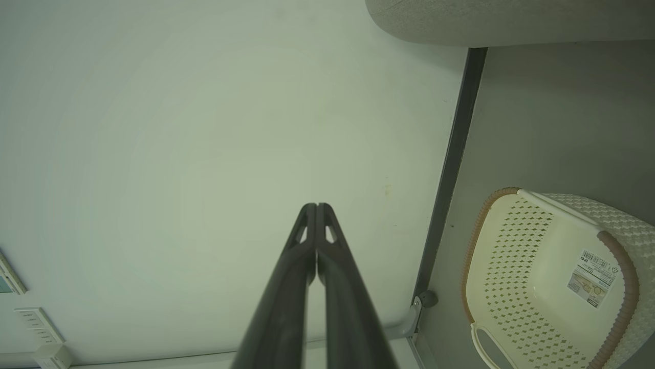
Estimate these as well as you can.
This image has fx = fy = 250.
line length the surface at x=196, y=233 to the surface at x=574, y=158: 84.6 centimetres
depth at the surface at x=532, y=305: 50.0 centimetres
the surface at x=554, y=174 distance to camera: 45.1 centimetres
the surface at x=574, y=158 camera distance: 41.6 centimetres
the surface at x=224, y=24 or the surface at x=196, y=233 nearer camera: the surface at x=224, y=24
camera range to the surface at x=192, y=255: 71.5 centimetres
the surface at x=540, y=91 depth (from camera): 45.9 centimetres
